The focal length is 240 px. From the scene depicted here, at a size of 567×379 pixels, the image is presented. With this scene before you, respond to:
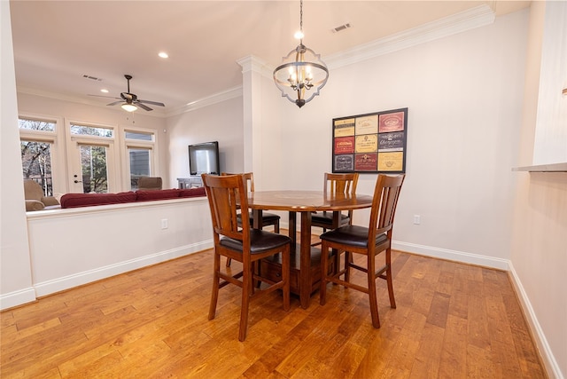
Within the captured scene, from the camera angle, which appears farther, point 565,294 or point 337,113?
point 337,113

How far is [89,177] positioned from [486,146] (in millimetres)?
7708

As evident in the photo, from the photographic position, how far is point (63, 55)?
3.59 metres

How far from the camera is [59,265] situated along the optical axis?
2127 millimetres

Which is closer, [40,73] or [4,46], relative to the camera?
[4,46]

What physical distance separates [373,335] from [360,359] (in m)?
0.26

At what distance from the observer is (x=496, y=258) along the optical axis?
8.48 feet

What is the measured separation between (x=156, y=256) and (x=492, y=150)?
3865mm

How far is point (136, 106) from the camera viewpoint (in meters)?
4.54

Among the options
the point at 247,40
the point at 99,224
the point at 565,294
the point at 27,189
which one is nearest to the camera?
the point at 565,294

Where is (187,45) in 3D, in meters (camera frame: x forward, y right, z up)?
(3.29, -1.32, 1.97)

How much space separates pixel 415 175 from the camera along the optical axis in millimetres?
3031

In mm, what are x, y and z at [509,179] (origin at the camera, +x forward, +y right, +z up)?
(2482, 2339, 101)

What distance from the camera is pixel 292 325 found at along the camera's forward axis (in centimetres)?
165

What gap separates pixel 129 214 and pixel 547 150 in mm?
3715

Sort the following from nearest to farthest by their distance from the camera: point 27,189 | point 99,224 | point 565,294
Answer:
point 565,294, point 99,224, point 27,189

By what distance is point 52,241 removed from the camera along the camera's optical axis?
2.08m

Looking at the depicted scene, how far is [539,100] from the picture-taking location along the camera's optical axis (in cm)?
187

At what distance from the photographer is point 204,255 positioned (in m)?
3.04

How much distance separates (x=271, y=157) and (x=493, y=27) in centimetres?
313

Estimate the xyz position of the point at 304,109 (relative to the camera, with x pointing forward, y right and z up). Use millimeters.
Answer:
(3967, 344, 1316)

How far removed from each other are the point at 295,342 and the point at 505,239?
8.31 feet
